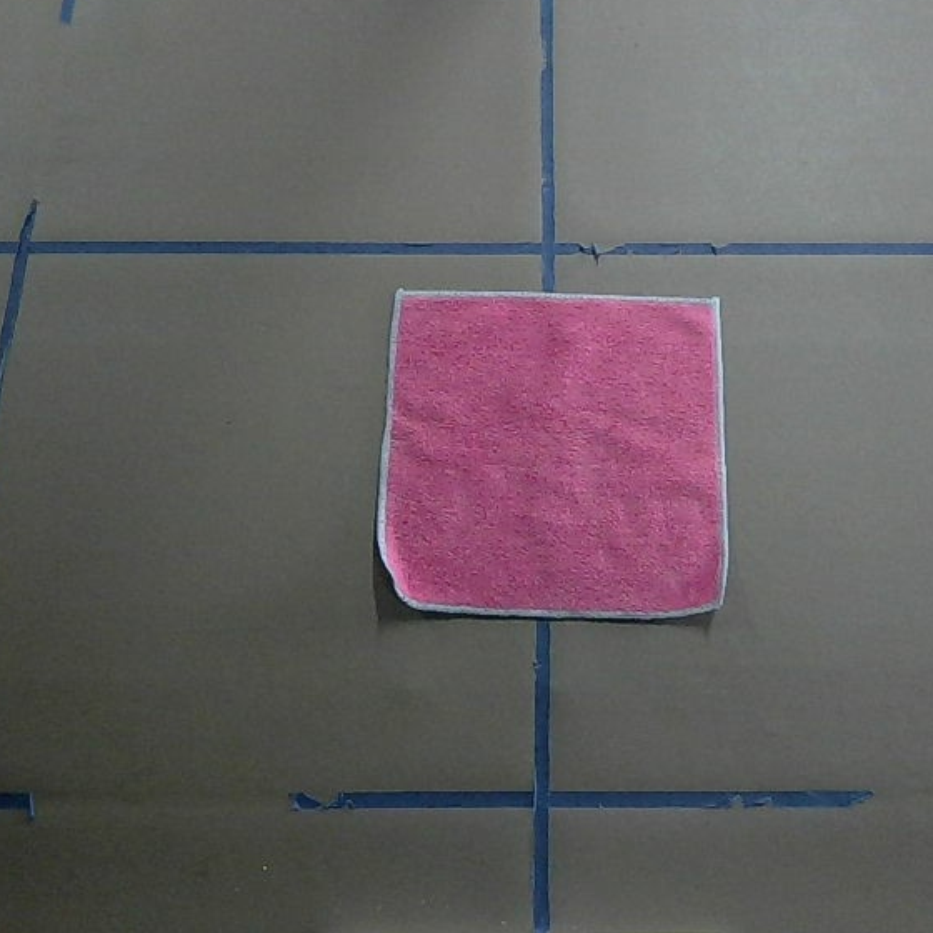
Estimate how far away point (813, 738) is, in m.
0.768
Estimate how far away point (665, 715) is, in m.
0.776
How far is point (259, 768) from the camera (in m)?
0.761
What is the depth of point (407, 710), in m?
0.774
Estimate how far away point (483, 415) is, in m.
0.846
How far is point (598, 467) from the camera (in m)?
0.830
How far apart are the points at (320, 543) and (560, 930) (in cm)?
29.8
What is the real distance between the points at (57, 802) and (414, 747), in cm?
23.2
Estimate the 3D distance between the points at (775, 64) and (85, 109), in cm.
56.2
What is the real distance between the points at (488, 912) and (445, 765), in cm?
9.3
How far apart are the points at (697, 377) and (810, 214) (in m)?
0.166
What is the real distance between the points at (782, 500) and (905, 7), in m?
0.447
